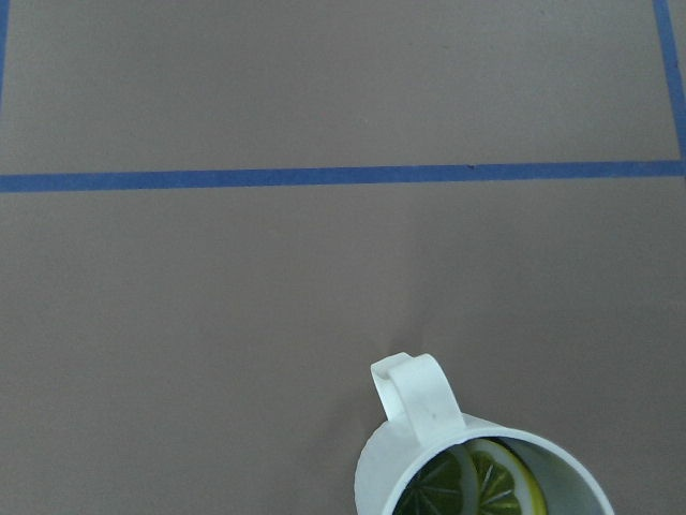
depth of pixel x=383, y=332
266 millimeters
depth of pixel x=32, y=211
266 millimeters
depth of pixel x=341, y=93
290 millimeters
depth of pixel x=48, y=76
280 millimeters
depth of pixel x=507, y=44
303 millimeters
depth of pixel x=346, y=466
253 millimeters
